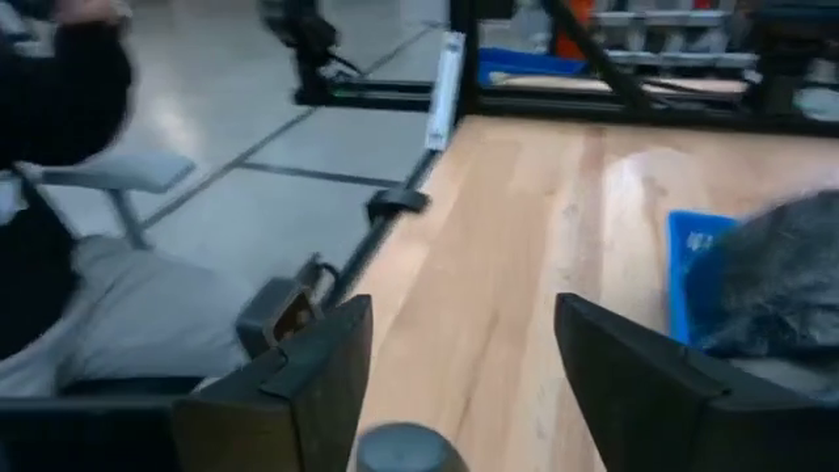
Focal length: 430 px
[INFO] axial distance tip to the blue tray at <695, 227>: 17.5 centimeters.
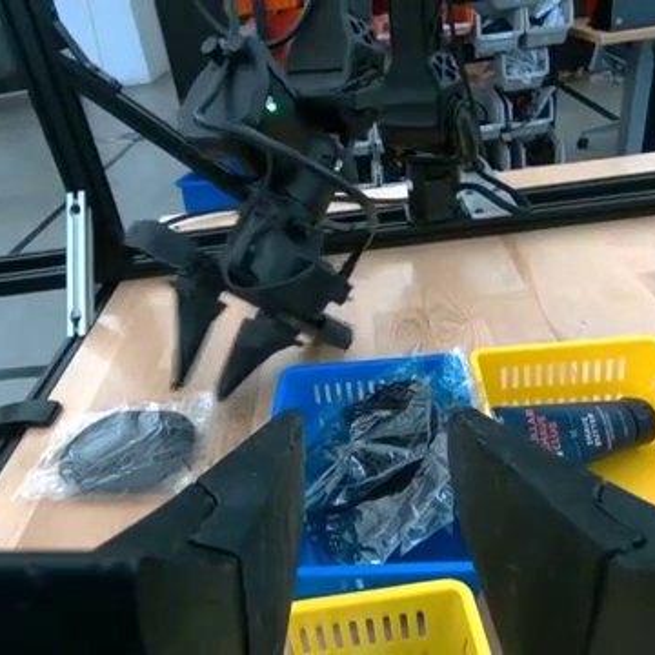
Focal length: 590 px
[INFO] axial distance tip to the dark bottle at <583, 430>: 19.0 centimeters.
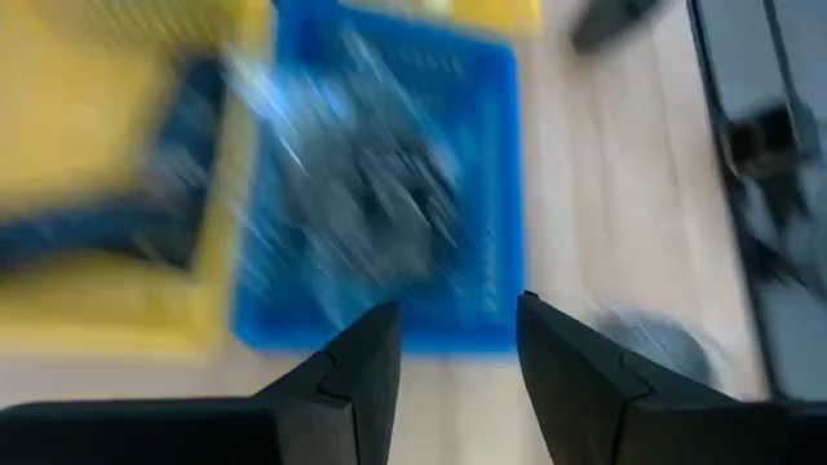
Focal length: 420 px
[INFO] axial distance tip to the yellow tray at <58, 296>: 5.4 centimeters.
